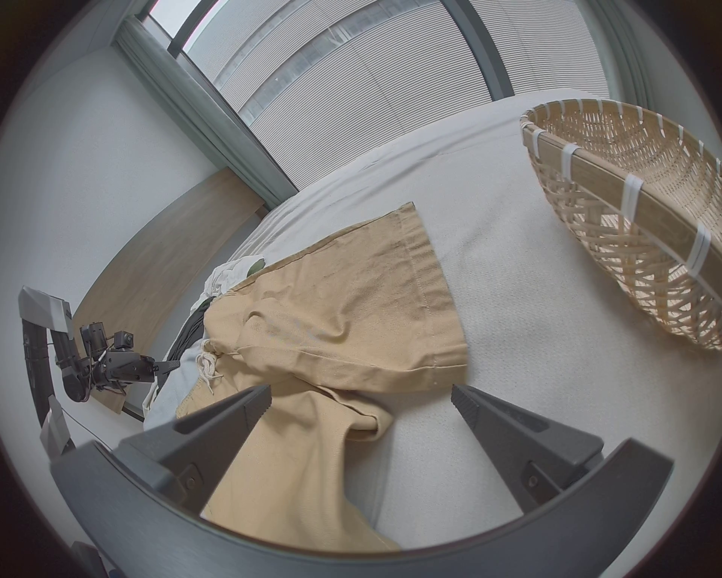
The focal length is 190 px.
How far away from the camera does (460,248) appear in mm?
160

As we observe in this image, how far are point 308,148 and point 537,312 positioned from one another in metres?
1.368

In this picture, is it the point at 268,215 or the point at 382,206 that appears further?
the point at 268,215

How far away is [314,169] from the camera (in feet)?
3.701

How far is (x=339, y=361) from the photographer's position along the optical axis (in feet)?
0.385

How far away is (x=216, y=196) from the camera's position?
97.8cm

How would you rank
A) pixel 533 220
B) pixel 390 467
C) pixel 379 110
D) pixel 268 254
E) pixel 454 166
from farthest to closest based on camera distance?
pixel 379 110 > pixel 268 254 > pixel 454 166 > pixel 533 220 > pixel 390 467

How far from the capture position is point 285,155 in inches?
42.68

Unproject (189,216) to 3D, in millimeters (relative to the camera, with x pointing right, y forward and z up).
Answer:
(-957, 830, 410)

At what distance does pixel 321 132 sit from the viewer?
0.946m

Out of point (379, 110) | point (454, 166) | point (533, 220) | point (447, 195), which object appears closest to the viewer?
point (533, 220)

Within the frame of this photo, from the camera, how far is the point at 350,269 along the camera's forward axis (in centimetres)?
23.3

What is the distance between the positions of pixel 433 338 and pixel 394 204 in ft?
0.751

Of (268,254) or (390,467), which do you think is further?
(268,254)

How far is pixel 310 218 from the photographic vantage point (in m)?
0.501

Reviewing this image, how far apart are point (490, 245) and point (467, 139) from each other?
1.172 feet

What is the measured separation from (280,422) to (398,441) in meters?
0.087

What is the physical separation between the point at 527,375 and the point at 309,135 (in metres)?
1.383

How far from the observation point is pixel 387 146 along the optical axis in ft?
2.382

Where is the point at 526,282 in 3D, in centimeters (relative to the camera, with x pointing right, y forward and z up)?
(11.2, 10.7, 0.5)

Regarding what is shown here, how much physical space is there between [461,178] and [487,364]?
0.830 feet

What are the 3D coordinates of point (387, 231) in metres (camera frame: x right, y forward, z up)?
(0.034, 0.240, 0.075)

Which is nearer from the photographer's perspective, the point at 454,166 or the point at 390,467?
the point at 390,467
